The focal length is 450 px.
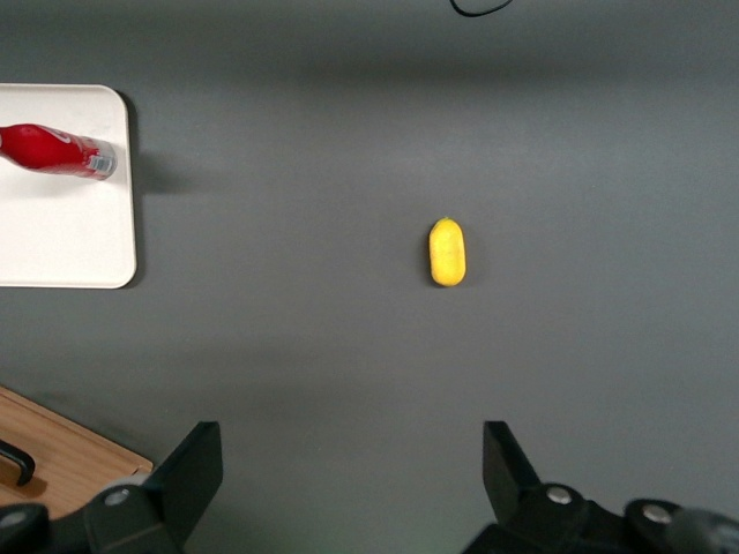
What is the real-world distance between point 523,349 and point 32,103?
0.734 metres

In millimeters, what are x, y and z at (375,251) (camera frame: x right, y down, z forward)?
(1, -36, 602)

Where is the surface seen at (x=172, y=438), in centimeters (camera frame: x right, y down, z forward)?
(-29.4, 23.3, 64.2)

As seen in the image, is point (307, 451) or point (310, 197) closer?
point (310, 197)

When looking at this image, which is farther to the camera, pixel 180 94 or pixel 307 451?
pixel 307 451

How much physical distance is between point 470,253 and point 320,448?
351 millimetres

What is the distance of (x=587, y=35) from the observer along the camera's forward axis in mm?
561

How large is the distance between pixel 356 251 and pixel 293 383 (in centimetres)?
20.8

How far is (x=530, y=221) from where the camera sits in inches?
23.41

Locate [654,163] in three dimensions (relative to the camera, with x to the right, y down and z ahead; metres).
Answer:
(0.369, -0.151, 0.583)

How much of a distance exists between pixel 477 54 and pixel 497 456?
1.853 ft

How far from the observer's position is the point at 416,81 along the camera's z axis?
570 millimetres

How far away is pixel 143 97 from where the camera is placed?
1.888ft

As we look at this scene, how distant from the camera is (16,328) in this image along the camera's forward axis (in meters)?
0.620

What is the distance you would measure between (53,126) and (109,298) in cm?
23.7

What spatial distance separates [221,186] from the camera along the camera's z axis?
0.591m

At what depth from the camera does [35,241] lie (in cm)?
60.3

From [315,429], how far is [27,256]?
1.528 ft

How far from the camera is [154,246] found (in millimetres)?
603

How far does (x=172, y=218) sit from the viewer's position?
59.7cm

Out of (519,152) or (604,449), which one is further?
(604,449)
